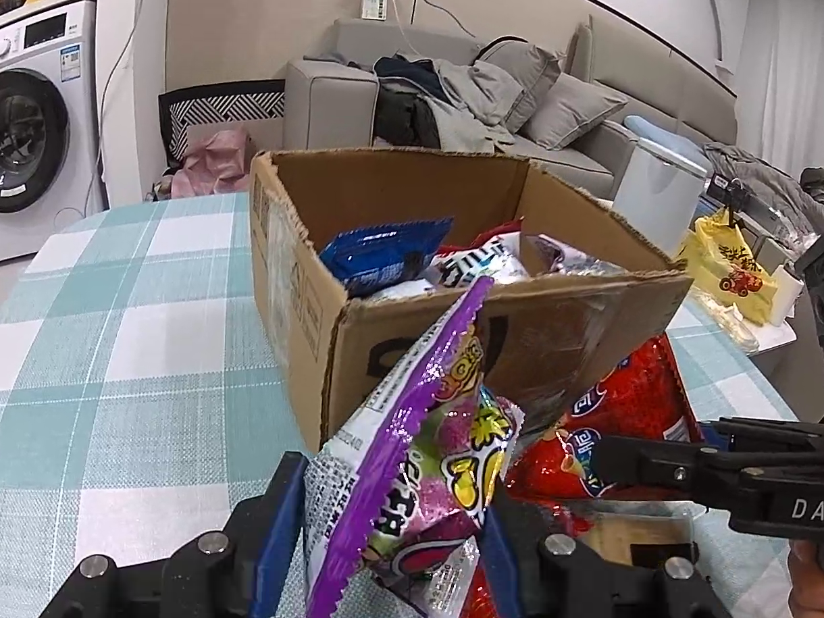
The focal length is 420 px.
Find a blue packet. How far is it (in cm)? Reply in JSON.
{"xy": [378, 256], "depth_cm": 22.6}
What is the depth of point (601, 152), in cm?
176.4
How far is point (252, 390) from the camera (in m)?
0.273
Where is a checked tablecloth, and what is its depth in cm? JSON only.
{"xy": [127, 337], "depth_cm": 29.0}
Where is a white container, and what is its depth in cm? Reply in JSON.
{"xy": [661, 196], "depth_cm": 64.7}
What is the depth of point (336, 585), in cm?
8.7
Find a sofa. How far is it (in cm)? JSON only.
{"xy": [565, 163], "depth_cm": 157.4}
